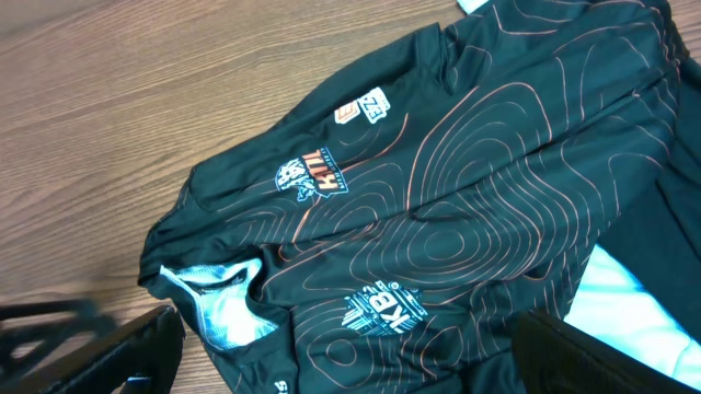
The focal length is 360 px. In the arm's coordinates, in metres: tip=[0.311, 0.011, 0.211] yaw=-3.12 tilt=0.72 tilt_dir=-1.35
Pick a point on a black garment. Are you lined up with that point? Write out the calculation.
Black garment: at (422, 203)
Where the gripper would land if lowered straight down: (390, 305)
Offset right in the image ≈ 0.031 m
Offset up in the image ≈ 0.088 m
Image right, in the arm's axes = (cos(yaw), sin(yaw)) = (cos(-3.12), sin(-3.12)) = (-1.000, -0.022)
Image up, in the arm's axes = (-sin(yaw), cos(yaw)) = (0.022, -1.000)
Move = offset right × image right + offset up × image up = 0.031 × (-1.000, -0.022) + 0.088 × (0.022, -1.000) = (-0.029, -0.089) m
Target = tip + move = (0.311, 0.011) + (-0.029, -0.089) = (0.282, -0.078) m
Distance to move = √((-0.029)² + (-0.089)²) = 0.094 m
Lined up (within 0.02 m)? 0.094 ≥ 0.02, so no
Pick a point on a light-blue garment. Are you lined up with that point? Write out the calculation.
Light-blue garment: at (617, 312)
Where the gripper would land if lowered straight down: (390, 305)
Offset right in the image ≈ 0.173 m
Offset up in the image ≈ -0.004 m
Image right, in the arm's axes = (cos(yaw), sin(yaw)) = (cos(-3.12), sin(-3.12)) = (-1.000, -0.022)
Image up, in the arm's axes = (-sin(yaw), cos(yaw)) = (0.022, -1.000)
Move = offset right × image right + offset up × image up = 0.173 × (-1.000, -0.022) + (-0.004) × (0.022, -1.000) = (-0.173, 0.000) m
Target = tip + move = (0.311, 0.011) + (-0.173, 0.000) = (0.138, 0.011) m
Distance to move = √((-0.173)² + 0.000²) = 0.173 m
Lined up (within 0.02 m)? 0.173 ≥ 0.02, so no
